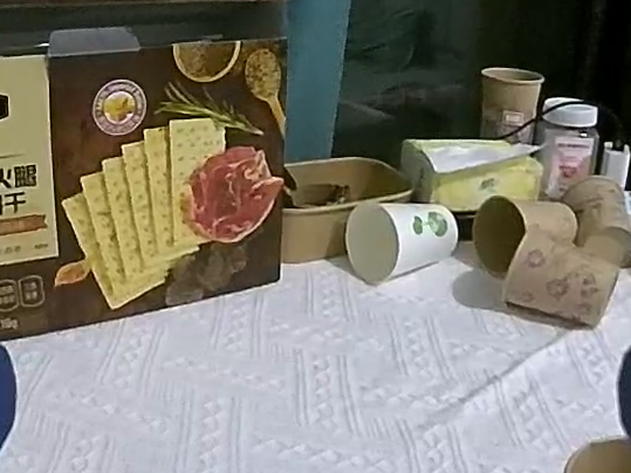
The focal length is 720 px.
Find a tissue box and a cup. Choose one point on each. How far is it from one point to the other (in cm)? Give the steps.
Tissue box: at (448, 171), depth ≈ 67.2 cm
Cup: at (390, 234), depth ≈ 60.4 cm
Offset in the image plane ≈ 8.0 cm
Depth offset = 67.2 - 60.4 = 6.8 cm
Distance = sqrt(offset in the image plane^2 + depth offset^2) = sqrt(8.0^2 + 6.8^2) = 10.5 cm
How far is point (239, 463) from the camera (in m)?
0.395
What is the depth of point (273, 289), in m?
0.606
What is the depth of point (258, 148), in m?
0.578
